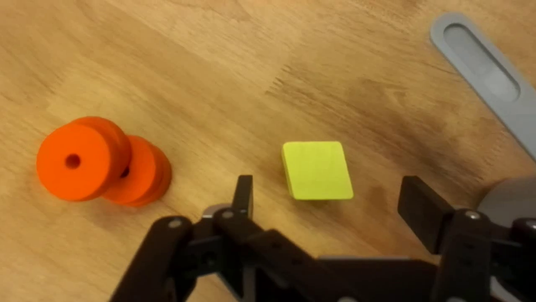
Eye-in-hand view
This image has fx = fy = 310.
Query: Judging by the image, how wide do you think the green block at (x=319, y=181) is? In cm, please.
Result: 3.0 centimeters
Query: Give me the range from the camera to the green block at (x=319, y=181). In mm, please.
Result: 147 millimeters
